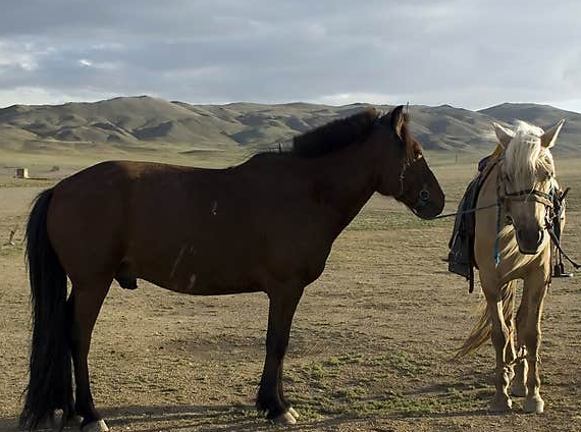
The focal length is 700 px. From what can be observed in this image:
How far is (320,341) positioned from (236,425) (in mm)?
2885

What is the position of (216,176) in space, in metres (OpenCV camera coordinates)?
(-0.62, -0.33, 5.78)

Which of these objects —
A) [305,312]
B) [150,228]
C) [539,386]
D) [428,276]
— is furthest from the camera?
[428,276]

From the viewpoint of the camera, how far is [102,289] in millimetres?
5502

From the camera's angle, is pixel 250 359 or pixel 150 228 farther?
pixel 250 359

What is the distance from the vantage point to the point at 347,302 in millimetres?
10837

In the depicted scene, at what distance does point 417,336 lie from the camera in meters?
8.64

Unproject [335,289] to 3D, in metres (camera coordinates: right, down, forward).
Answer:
(0.77, 1.26, 11.89)

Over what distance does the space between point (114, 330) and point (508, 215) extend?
5388 millimetres

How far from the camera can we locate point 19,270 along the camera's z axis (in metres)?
13.7

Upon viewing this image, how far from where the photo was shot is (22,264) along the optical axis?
47.0 ft

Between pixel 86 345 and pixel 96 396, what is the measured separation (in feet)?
3.57

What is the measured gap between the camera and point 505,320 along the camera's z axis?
264 inches

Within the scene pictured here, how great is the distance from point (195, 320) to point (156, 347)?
1490mm

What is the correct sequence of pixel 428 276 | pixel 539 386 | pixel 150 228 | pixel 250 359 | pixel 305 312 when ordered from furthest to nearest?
pixel 428 276
pixel 305 312
pixel 250 359
pixel 539 386
pixel 150 228

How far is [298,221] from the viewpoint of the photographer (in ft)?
18.6

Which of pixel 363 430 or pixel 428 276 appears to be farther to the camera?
pixel 428 276

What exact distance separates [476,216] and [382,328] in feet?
9.74

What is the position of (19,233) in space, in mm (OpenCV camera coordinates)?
(-8269, 546, 20810)

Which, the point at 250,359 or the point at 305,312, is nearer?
the point at 250,359

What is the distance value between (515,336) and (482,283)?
3.74 feet

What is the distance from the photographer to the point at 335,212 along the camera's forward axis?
5.82 metres

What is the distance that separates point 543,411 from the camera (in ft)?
19.9
